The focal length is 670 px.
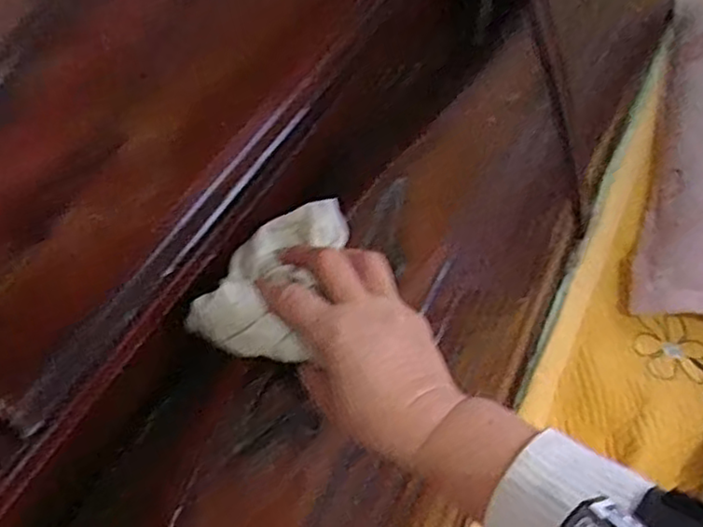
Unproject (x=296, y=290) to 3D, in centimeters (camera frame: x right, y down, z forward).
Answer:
(-3.2, 1.6, 39.2)

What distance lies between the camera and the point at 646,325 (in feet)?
2.815

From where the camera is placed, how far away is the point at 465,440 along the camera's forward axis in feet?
1.131

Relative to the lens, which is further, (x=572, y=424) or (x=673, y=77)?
(x=673, y=77)

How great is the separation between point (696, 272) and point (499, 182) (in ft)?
0.902

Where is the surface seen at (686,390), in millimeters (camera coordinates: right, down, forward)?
(402, 153, 806)

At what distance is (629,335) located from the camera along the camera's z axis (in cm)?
84.9

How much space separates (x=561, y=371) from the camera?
2.624ft

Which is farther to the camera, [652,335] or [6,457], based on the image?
[652,335]

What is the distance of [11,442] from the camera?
0.320m

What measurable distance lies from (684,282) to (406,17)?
470 mm

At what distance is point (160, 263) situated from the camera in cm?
40.6

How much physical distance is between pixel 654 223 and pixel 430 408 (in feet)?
2.308

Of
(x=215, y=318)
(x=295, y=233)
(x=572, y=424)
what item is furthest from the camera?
(x=572, y=424)

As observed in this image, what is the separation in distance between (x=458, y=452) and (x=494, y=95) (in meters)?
0.541

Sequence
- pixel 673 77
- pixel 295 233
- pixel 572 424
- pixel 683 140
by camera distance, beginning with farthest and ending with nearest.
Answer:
pixel 673 77
pixel 683 140
pixel 572 424
pixel 295 233

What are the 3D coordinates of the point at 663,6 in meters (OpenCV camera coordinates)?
(0.564, -0.465, 1.215)

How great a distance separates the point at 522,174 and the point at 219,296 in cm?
50.7

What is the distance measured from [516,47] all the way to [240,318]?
0.502m

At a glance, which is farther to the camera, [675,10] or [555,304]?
[675,10]

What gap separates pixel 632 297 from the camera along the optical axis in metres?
0.875

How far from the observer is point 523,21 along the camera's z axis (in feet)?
2.354

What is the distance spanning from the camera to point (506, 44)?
74.3 centimetres
